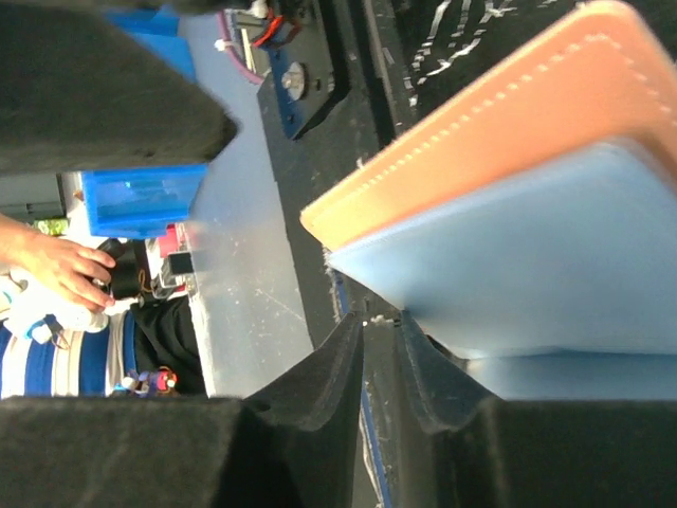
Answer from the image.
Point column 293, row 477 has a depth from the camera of 5.9 cm.
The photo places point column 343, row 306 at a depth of 25.4 cm.
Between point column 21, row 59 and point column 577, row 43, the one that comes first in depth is point column 577, row 43.
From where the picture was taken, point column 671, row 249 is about 6.5 cm away.
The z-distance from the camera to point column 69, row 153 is 9.7 cm.
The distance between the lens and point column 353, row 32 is 21.5 cm.
